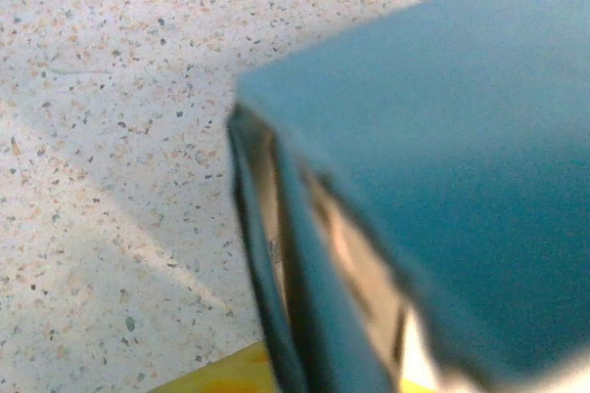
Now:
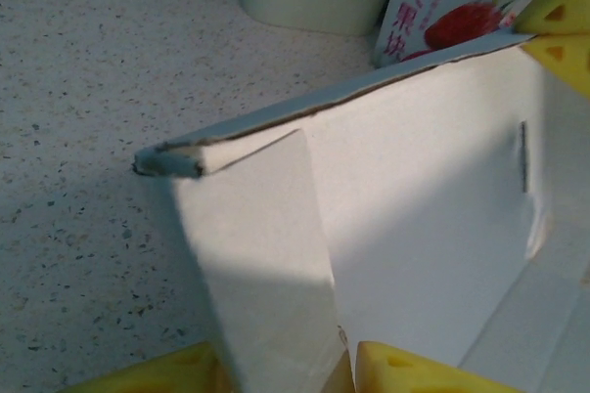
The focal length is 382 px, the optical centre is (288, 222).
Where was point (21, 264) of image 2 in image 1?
[155, 179]
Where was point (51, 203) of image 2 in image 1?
[179, 114]
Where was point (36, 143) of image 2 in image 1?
[163, 41]
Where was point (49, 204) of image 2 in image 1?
[178, 115]
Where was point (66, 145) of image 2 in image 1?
[191, 44]
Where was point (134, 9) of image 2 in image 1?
out of view
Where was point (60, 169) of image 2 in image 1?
[187, 74]
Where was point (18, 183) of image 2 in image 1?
[148, 89]
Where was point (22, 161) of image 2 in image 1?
[150, 64]
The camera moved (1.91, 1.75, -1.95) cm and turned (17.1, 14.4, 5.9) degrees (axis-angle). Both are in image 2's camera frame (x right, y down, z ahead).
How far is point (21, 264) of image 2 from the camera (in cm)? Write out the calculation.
Same point in image 1: (155, 179)
Lens distortion: small
Without the rotation = (155, 179) rotated by (-17.1, -14.4, -5.9) degrees = (32, 318)
Disparity in y = 318 - 264 = 54 px
Pixels from centre = 318 - 222 = 96 px
Depth = (focal length * move down - pixels from centre * move ahead) / disparity = (382 * 1.75 - 96 * (-1.95)) / 54 = (668.5 - (-187.2)) / 54 = 855.7 / 54 = 15.8 cm
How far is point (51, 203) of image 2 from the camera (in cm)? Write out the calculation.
Same point in image 1: (179, 114)
Lens distortion: small
Without the rotation = (179, 114) rotated by (-17.1, -14.4, -5.9) degrees = (65, 244)
Disparity in y = 244 - 203 = 41 px
Pixels from centre = 244 - 222 = 22 px
Depth = (focal length * move down - pixels from centre * move ahead) / disparity = (382 * 1.75 - 22 * (-1.95)) / 41 = (668.5 - (-42.9)) / 41 = 711.4 / 41 = 17.4 cm
